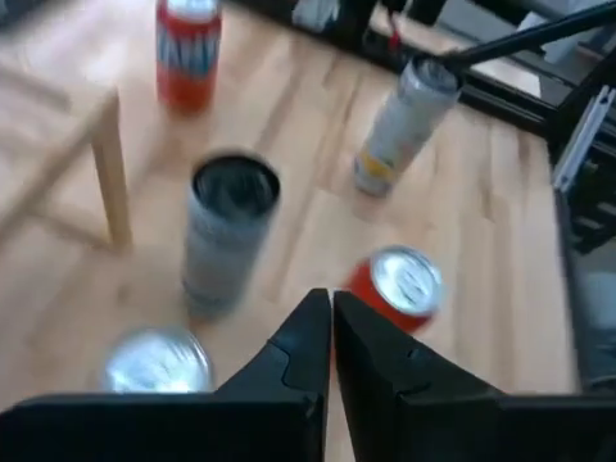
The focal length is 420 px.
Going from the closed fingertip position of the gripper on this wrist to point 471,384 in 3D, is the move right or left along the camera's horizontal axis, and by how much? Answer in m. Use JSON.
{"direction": "right", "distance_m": 0.018}

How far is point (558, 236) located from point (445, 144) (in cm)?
19.0

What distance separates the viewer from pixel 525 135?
656 millimetres

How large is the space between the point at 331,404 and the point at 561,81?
2.294 ft

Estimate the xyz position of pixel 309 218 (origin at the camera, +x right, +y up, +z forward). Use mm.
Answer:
(2, 13, 449)

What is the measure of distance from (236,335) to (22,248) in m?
0.198

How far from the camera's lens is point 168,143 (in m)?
0.451

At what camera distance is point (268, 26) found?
0.625 metres

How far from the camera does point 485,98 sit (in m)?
0.650

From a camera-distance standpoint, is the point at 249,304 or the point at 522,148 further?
the point at 522,148

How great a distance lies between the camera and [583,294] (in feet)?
1.653

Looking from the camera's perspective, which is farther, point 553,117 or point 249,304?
point 553,117

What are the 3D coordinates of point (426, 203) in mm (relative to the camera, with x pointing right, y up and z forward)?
(144, 34, 512)

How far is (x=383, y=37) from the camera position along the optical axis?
2.165 ft

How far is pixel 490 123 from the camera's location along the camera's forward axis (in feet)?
2.115

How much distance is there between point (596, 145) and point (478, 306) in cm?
41.3

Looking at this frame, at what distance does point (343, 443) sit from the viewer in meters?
0.334

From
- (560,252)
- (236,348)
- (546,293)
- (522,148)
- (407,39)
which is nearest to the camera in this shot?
(236,348)

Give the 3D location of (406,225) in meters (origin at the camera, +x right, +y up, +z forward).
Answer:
(0.113, 0.007, 0.484)

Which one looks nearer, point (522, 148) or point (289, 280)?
point (289, 280)

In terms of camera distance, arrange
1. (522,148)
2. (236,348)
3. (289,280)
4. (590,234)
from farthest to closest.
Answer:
(590,234) → (522,148) → (289,280) → (236,348)

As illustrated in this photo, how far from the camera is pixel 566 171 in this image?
598 millimetres

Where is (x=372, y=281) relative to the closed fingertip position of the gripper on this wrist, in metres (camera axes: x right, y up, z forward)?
(0.037, -0.014, 0.173)

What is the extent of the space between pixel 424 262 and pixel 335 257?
0.456 feet

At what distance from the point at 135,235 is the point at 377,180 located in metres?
0.263

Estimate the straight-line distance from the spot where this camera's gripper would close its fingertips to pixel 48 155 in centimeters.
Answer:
18.4

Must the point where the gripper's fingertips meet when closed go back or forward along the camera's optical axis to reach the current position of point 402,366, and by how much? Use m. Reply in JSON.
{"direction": "back", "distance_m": 0.044}
